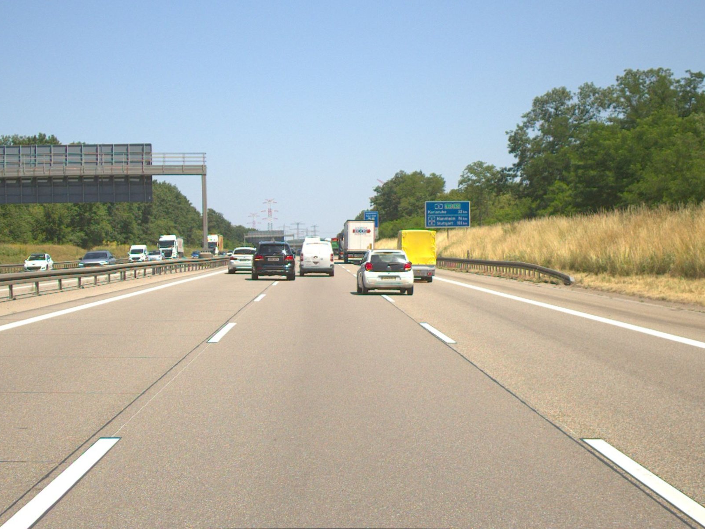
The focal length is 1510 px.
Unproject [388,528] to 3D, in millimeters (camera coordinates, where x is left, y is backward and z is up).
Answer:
(-192, -8013, -1390)

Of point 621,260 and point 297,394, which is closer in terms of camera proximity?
point 297,394

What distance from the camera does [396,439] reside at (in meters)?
11.7

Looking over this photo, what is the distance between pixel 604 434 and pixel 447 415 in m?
1.74

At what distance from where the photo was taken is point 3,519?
828 centimetres

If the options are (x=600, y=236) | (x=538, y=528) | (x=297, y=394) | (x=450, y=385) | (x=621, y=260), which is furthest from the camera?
(x=600, y=236)

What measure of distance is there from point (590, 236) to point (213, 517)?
61897 millimetres

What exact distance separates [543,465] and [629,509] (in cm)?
165

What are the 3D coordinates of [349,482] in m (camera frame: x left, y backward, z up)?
(0.02, -9.58, -1.37)

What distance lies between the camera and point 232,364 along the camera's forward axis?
18812 millimetres

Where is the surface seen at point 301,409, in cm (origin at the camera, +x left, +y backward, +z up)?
(47, -1379, -131)

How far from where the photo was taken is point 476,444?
1144 centimetres

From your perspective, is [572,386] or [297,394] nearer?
[297,394]

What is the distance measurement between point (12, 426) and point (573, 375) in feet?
24.6

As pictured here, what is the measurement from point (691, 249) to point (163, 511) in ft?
141

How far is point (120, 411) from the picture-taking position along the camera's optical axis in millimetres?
13436

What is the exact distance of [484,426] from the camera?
1253cm

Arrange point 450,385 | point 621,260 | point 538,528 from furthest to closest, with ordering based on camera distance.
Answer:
point 621,260, point 450,385, point 538,528

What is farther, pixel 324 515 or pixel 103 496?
pixel 103 496

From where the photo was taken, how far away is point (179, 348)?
2140cm

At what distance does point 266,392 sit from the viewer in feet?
50.3

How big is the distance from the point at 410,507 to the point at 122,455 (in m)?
2.91

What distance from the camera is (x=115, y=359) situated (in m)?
19.5
